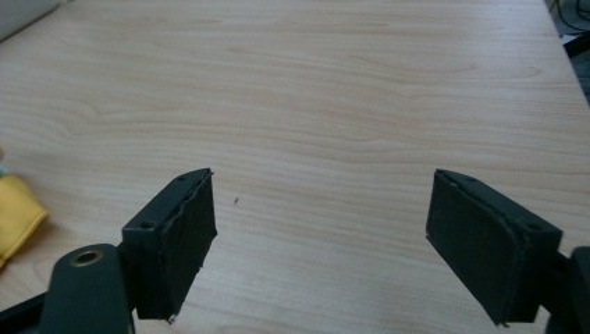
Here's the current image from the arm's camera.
> Does the camera see the spot at pixel column 558, row 148 from a shorter distance than the spot at pixel column 146, row 61? Return a boolean.
true
> Pick the farther one: the spot at pixel column 477, row 60 or the cloth seen at column 16, row 209.
the spot at pixel column 477, row 60
> Seen from the camera, which is farther off, the spot at pixel column 174, row 231 or the spot at pixel column 217, row 291?
the spot at pixel column 217, row 291
> Out of the spot at pixel column 270, row 121 and the spot at pixel column 192, row 240, which one is the farther away?
the spot at pixel column 270, row 121
> Estimate the true distance between the cloth seen at column 16, row 209 and the spot at pixel column 174, row 231.
16.1 cm
> Let me check the distance from the spot at pixel column 477, row 60 to the spot at pixel column 192, row 240.
25.1 cm
